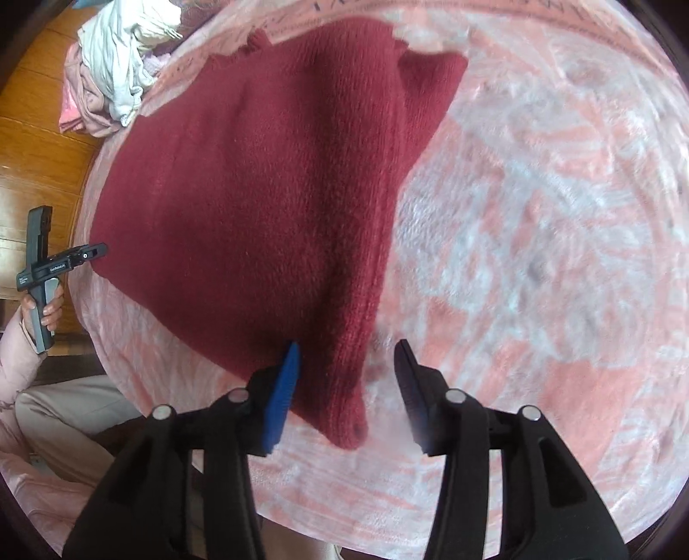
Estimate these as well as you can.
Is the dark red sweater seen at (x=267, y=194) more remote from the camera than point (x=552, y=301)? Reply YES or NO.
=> YES
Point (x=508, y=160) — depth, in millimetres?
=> 117 mm
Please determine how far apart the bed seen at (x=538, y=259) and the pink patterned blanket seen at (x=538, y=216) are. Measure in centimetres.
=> 2.3 cm
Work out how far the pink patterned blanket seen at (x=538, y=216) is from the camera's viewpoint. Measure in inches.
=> 4.3 in
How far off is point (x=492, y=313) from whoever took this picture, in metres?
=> 0.117 m
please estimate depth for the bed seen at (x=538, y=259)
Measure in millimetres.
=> 109 mm
